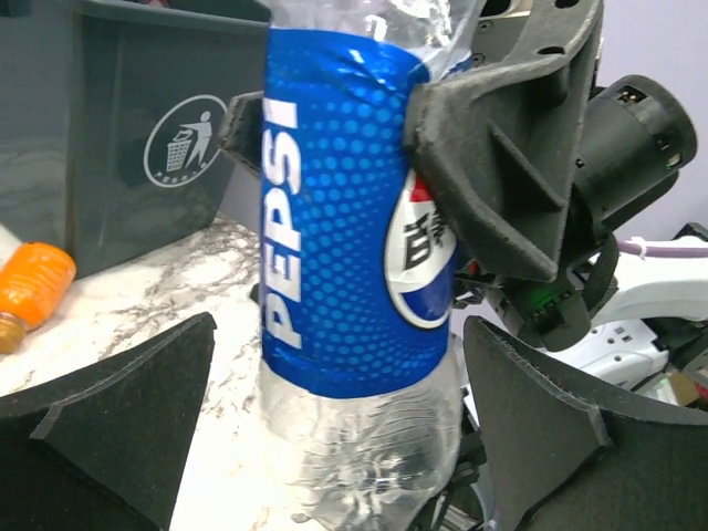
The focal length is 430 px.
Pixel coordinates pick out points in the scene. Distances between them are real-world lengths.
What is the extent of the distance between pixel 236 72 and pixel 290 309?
50.6 centimetres

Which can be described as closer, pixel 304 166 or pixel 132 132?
pixel 304 166

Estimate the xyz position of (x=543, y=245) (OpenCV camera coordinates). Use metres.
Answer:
(0.055, -0.008, 0.128)

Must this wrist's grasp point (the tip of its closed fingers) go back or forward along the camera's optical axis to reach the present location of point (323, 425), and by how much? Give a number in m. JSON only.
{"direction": "back", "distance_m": 0.046}

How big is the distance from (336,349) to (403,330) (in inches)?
0.60

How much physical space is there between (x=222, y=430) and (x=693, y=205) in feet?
2.05

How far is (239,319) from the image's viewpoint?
0.61 meters

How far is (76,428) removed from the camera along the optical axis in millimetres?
77

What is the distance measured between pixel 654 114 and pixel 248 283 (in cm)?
57.2

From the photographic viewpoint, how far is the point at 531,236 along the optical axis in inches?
5.10

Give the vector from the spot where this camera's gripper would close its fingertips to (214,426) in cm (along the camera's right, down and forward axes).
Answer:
(-15.4, 15.5, 33.4)

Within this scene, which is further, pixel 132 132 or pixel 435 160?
pixel 132 132

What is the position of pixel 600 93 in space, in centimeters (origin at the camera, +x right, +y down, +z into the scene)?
(12.5, -9.1, 22.0)

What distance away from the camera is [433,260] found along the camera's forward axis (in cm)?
9.5

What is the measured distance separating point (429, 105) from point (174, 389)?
97mm

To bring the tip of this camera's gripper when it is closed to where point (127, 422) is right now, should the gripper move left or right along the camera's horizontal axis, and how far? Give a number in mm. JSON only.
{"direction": "left", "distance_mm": 43}

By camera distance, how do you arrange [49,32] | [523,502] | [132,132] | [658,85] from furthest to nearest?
1. [132,132]
2. [49,32]
3. [658,85]
4. [523,502]

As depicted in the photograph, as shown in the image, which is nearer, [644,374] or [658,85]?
[658,85]

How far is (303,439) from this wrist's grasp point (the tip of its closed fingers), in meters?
0.05

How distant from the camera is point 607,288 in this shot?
0.28 m

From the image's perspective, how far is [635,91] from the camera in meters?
0.21

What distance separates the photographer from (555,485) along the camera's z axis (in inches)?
3.19

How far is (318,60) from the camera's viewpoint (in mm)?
73

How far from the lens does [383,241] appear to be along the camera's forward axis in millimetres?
85

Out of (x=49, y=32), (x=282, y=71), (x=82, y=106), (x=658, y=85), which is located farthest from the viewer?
(x=82, y=106)

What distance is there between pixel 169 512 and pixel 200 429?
0.39m

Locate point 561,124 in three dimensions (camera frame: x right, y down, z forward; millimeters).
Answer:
(64, -46, 135)
